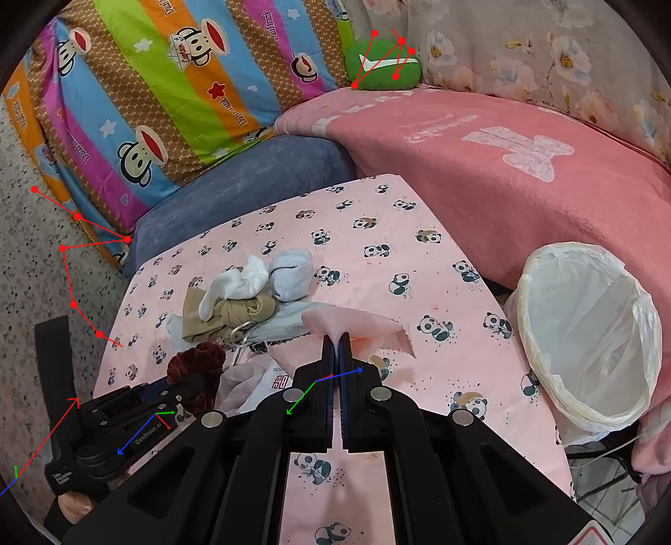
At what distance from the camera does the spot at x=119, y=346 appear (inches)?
14.0

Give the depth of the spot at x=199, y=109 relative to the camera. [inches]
26.5

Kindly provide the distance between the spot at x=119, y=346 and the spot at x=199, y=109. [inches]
31.5

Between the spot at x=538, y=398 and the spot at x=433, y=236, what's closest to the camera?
spot at x=538, y=398

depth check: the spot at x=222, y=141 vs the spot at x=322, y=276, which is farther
spot at x=222, y=141

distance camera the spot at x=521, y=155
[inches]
14.0

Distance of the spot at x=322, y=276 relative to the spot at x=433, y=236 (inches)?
6.3

